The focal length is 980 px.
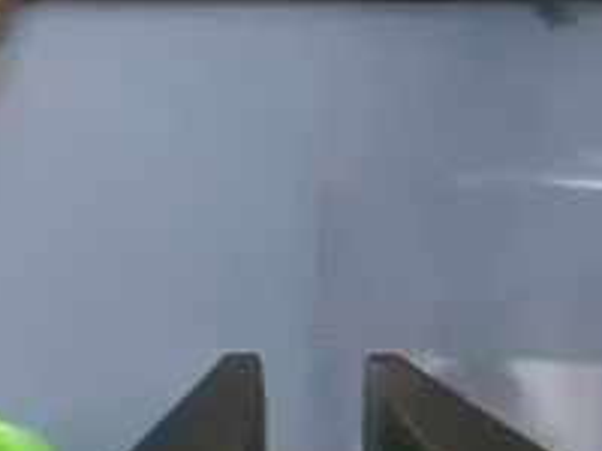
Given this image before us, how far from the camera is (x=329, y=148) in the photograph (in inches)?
22.44

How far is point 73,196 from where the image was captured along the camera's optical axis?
552 millimetres

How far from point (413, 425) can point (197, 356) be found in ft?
1.249

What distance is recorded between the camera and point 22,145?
1.946 feet

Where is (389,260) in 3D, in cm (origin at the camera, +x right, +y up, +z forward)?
(4.3, -1.7, 49.4)

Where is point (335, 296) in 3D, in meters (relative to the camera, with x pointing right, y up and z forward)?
(0.016, -0.035, 0.483)

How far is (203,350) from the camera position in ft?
1.513

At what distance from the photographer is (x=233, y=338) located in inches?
18.37

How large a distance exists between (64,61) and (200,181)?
0.175m

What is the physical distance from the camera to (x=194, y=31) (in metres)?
0.678

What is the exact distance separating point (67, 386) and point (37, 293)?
0.223 ft

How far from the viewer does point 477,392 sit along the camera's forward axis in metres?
0.433

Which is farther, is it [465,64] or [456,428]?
[465,64]

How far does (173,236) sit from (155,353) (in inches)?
3.25

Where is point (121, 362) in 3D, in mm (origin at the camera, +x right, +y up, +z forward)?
(-86, -65, 459)

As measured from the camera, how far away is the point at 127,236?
0.525 metres

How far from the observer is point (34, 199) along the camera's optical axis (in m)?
0.552

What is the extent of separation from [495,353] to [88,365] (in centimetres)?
18.9

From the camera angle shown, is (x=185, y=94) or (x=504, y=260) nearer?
(x=504, y=260)

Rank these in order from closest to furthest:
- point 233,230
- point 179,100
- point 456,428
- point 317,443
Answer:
point 456,428
point 317,443
point 233,230
point 179,100

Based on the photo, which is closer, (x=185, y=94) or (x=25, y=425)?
(x=25, y=425)

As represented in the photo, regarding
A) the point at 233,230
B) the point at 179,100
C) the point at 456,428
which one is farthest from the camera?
the point at 179,100

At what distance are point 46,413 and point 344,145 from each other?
9.24 inches
